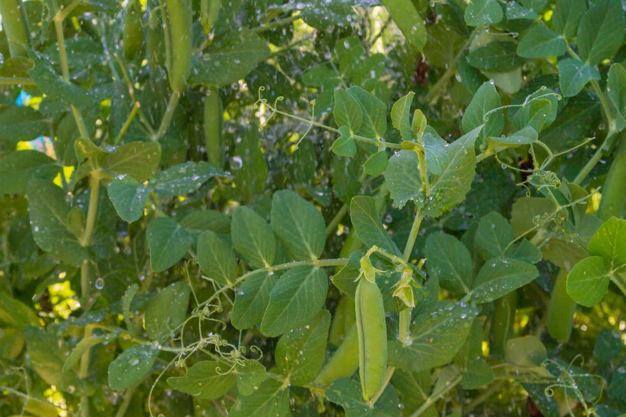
Estimate the distance between the camera and the green leaf located at (434, 336). No need to be exact. Spell it out.
six hundred fifty-nine millimetres
Judging from the image, how far is the green pea pod located at (175, 28) from pixel (410, 82)? No need to be exact. Spell it out.
two hundred three millimetres
How far is pixel (217, 267) located from the green leaf located at (434, 336)? No need to be exact. Spell it out.
one hundred forty-one millimetres
From the camera, how far is the green pea pod located at (175, 28)? No need to be exact. Spell it out.
seven hundred twenty-seven millimetres
Estimate the distance between the camera and pixel (217, 267). No need to be exact. Spell it out.
six hundred ninety-six millimetres
